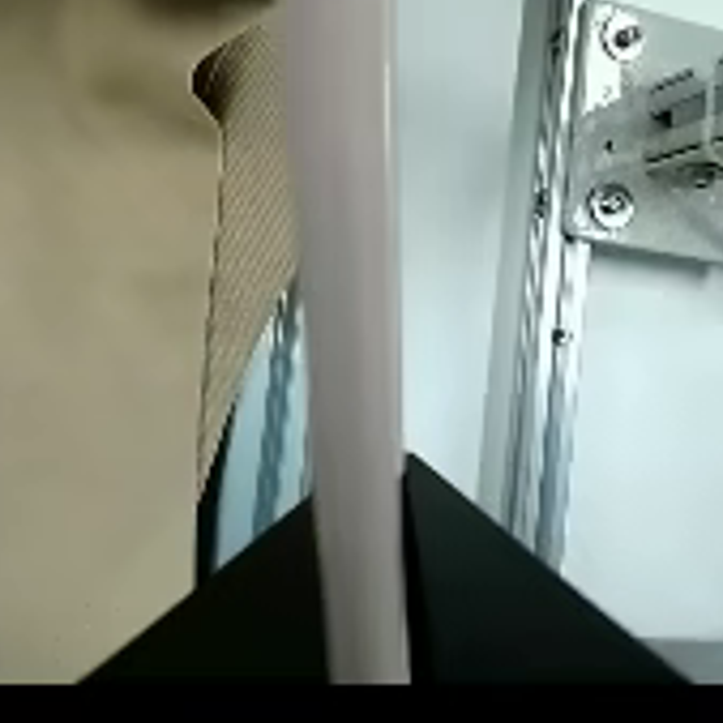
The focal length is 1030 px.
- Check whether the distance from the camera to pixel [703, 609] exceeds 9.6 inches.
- yes
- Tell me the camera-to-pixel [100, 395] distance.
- 13.4 inches
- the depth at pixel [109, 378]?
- 13.4 inches
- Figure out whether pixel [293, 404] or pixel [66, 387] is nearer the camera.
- pixel [66, 387]
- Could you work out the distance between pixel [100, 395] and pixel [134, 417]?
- 0.5 inches
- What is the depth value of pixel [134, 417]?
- 13.6 inches
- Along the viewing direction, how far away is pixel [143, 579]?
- 13.7 inches
